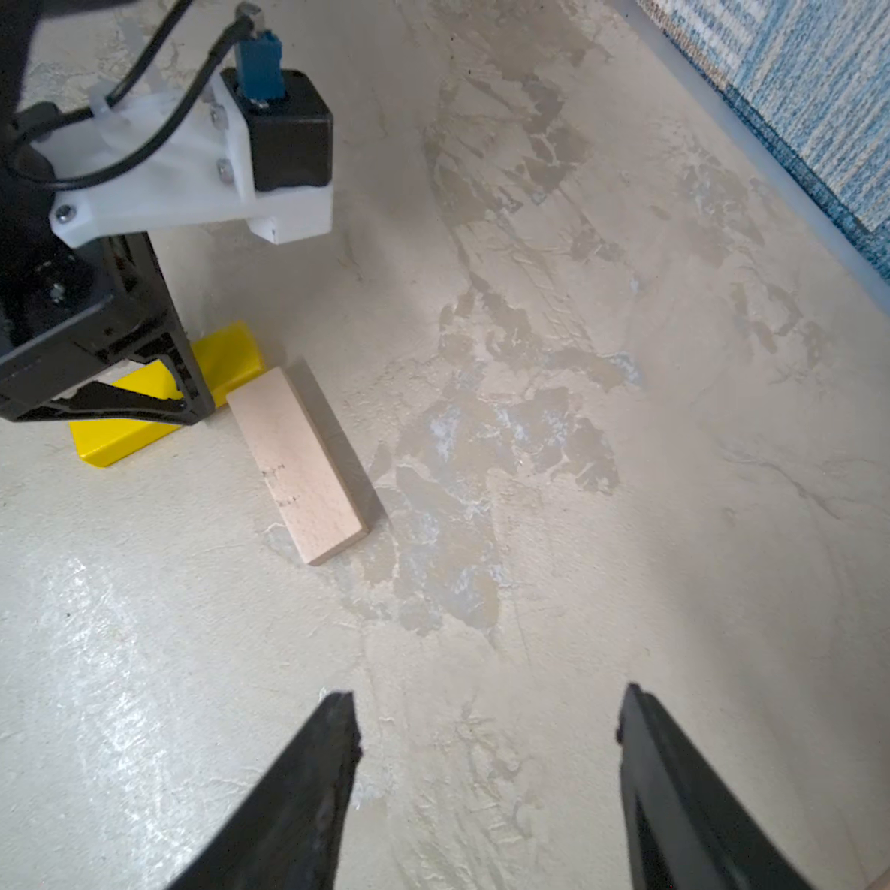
1. Should the gripper go up or down in the onboard camera view so it's aimed squarely at the yellow block?
up
2. how far is the yellow block off the gripper centerline, left or right in cm? Leave out the unit. Count left as positive.
13.1
3. Teleop check — nudging the hand 9 cm forward, would it still be short of the yellow block?
Yes.
